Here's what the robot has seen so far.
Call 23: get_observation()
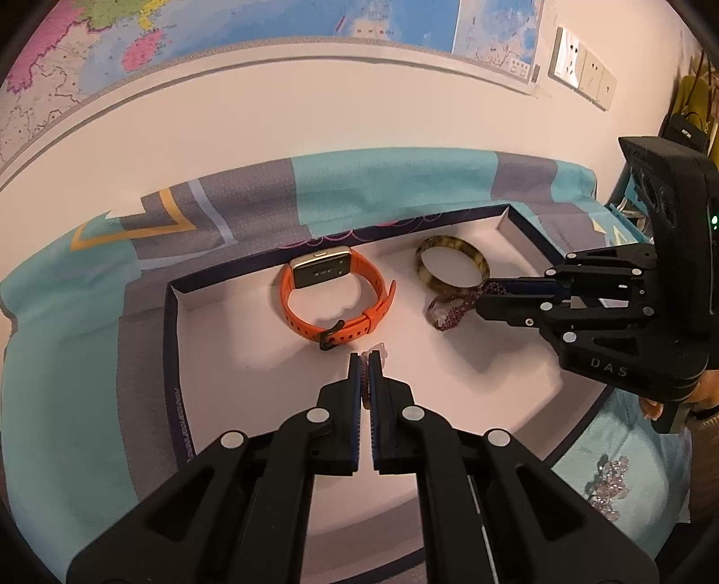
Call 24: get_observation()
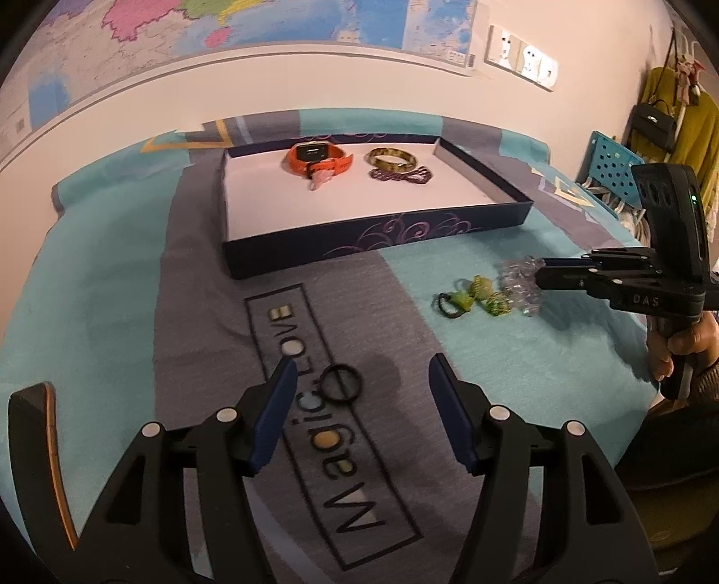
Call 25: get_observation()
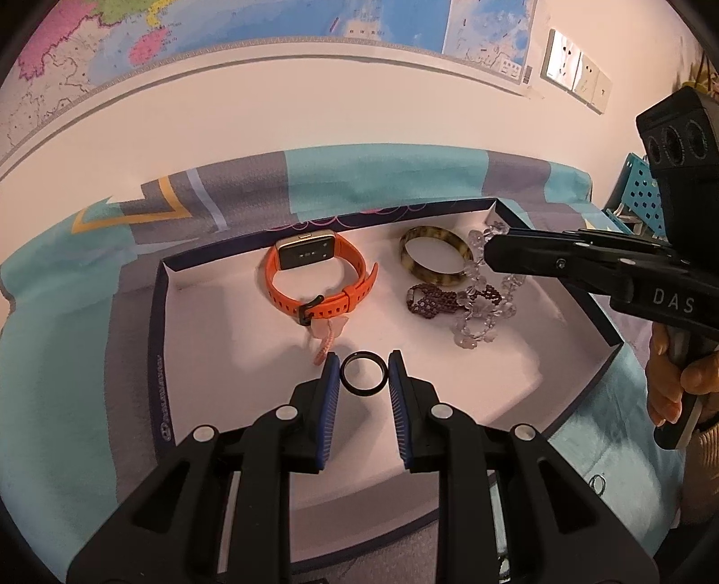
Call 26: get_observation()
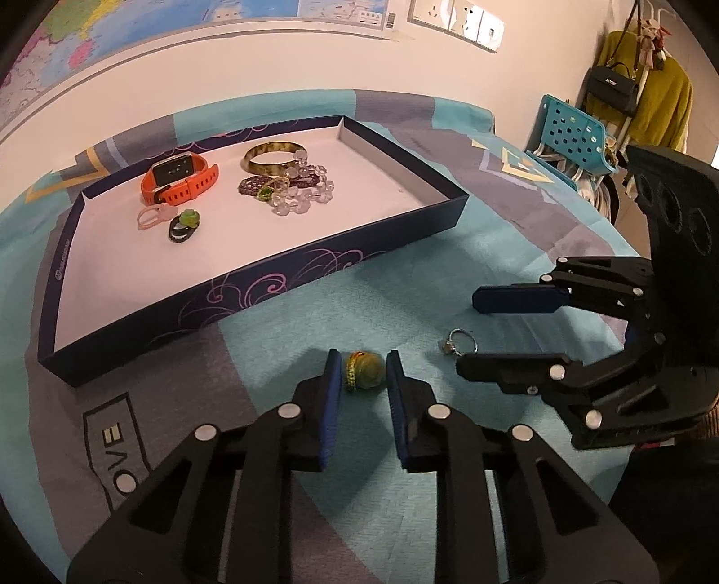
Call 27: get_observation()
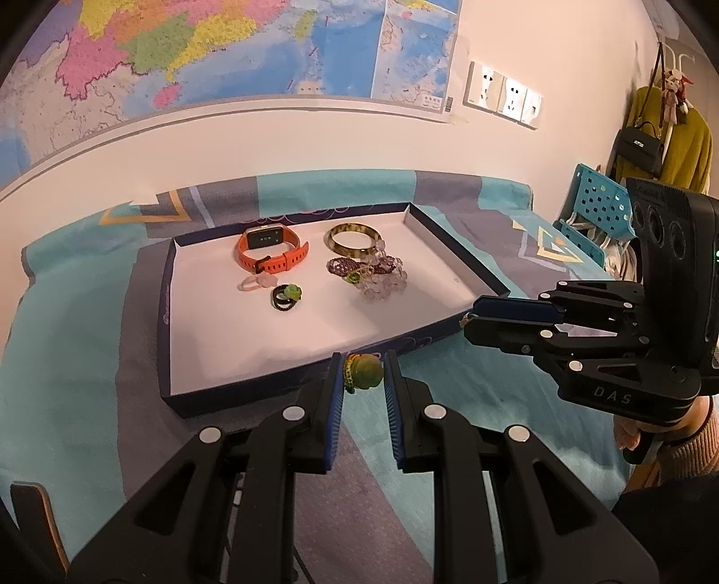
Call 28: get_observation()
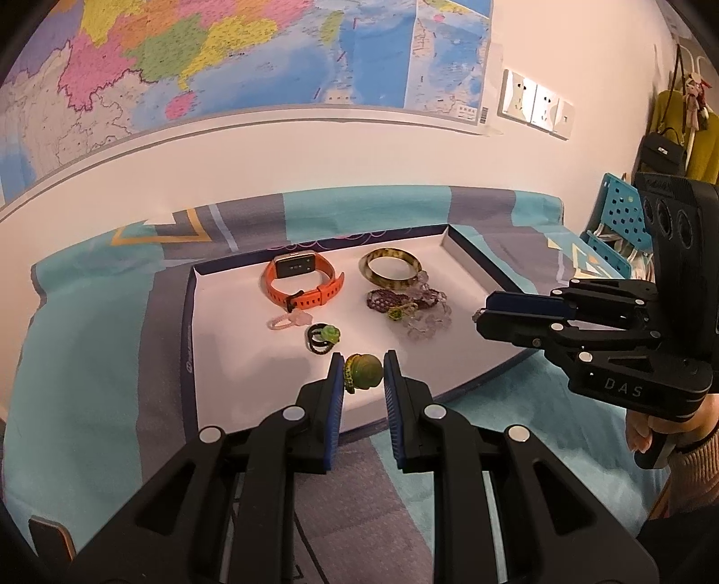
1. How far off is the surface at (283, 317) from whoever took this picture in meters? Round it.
Approximately 0.23 m
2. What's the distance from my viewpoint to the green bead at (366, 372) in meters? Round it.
Approximately 0.12 m
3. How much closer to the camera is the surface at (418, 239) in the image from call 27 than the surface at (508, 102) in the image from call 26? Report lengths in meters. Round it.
0.17 m
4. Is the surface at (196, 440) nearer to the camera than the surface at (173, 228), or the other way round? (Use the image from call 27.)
The surface at (196, 440)
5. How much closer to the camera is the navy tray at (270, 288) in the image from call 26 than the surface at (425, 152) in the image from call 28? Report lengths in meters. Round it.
0.22 m
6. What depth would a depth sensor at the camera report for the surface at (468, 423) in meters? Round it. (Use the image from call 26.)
Approximately 0.07 m
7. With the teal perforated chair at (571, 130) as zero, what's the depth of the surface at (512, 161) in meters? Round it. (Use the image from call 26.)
Approximately -0.18 m
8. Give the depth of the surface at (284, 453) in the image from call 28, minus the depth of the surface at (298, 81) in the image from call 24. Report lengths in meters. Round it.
-0.25 m
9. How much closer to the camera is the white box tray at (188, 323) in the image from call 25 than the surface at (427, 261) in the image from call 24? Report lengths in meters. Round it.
0.05 m
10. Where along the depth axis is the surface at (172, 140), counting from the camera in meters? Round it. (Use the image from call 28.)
Approximately 0.23 m
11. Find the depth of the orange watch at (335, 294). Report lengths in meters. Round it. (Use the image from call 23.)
Approximately 0.18 m
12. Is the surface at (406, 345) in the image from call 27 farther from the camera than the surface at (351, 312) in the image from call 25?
Yes
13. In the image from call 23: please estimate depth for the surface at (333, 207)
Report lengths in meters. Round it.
Approximately 0.26 m
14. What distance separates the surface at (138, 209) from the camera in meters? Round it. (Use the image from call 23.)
Approximately 0.18 m
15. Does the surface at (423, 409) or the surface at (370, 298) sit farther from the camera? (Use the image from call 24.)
The surface at (370, 298)
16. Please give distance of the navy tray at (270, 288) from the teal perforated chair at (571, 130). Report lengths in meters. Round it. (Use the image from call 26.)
Approximately 0.91 m
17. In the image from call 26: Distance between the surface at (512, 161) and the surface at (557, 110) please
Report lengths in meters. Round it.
Approximately 0.52 m
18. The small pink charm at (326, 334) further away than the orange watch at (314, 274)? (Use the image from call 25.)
No
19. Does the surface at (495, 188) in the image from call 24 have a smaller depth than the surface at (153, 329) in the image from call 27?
No
